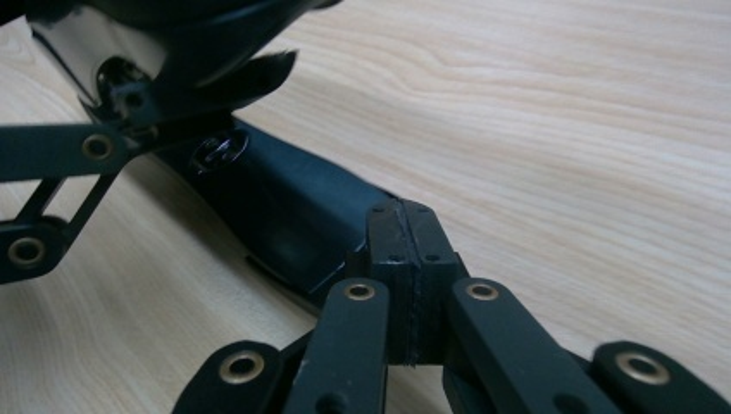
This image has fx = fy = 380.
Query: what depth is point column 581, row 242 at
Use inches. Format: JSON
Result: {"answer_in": 4.9}
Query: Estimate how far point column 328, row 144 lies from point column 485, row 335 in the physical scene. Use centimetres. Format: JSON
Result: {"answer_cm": 13.4}
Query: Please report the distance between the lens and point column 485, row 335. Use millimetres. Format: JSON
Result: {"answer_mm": 58}
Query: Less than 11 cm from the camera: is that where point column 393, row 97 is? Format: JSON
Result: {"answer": false}
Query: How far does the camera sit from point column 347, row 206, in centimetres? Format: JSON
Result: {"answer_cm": 12.1}
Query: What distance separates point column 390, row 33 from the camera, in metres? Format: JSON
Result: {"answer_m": 0.230}
